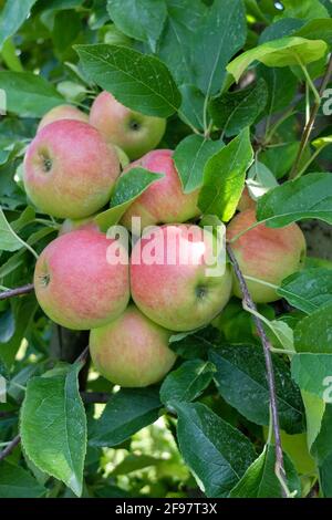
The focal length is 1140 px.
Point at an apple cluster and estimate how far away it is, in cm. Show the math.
Position in the image: (133, 280)
Edges: (44, 116), (199, 326)
Span in the image = sqrt((199 - 44)**2 + (326 - 116)**2) = 261 px
True span ~ 18.2 cm
Distance = focal length * true span / span in the image = 1140 * 18.2 / 261 = 79.5 cm
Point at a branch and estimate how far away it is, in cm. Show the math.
Position in the image: (269, 372)
Edges: (229, 246), (287, 496)
Span in the image = sqrt((287 - 229)**2 + (496 - 246)**2) = 257 px
True span ~ 15.5 cm
Distance = focal length * true span / span in the image = 1140 * 15.5 / 257 = 68.8 cm
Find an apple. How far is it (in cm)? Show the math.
Position in the image: (178, 277)
Edges: (156, 227), (200, 325)
Span in the image = sqrt((200 - 156)**2 + (325 - 227)**2) = 107 px
True span ~ 7.3 cm
Distance = focal length * true span / span in the image = 1140 * 7.3 / 107 = 77.8 cm
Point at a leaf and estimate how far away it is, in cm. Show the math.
Position in the image: (55, 427)
Edges: (49, 376), (76, 495)
Span in the image = sqrt((76 - 49)**2 + (495 - 376)**2) = 122 px
True span ~ 7.8 cm
Distance = focal length * true span / span in the image = 1140 * 7.8 / 122 = 72.9 cm
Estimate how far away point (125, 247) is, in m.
0.798
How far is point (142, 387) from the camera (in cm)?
84.8
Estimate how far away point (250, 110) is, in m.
0.831
